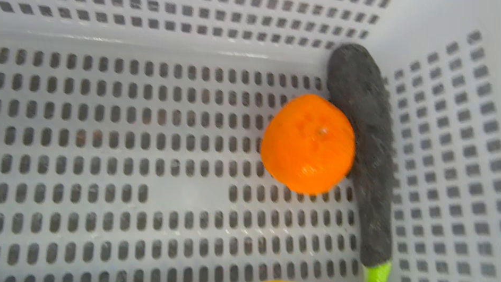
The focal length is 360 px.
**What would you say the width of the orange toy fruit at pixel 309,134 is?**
2.2 inches.

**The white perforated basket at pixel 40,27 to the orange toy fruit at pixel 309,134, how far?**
7.0 inches.

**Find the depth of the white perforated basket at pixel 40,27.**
8.8 inches.

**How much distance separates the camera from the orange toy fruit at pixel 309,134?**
8.4 inches.

